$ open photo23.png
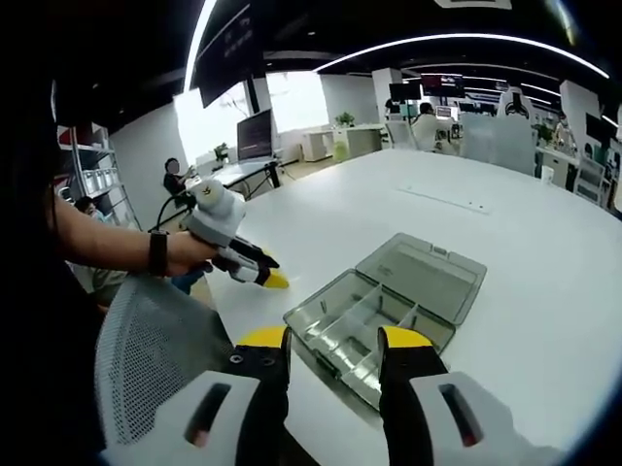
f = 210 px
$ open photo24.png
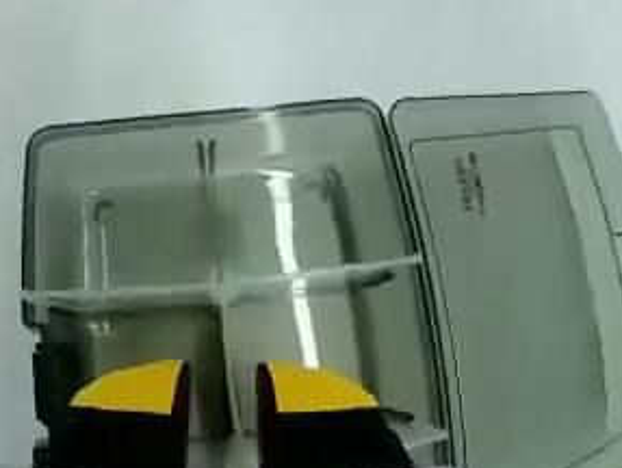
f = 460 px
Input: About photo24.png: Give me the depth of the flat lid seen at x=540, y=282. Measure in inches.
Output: 6.5 in
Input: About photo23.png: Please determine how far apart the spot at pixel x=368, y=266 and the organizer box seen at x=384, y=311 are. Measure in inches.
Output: 2.7 in
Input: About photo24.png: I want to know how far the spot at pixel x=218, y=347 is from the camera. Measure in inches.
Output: 6.4 in
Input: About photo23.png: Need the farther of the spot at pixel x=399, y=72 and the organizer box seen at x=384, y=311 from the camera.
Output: the spot at pixel x=399, y=72
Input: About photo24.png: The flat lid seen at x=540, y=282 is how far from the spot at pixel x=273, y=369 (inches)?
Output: 4.5 in
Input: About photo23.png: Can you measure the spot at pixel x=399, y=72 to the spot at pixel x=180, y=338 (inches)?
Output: 292.1 in
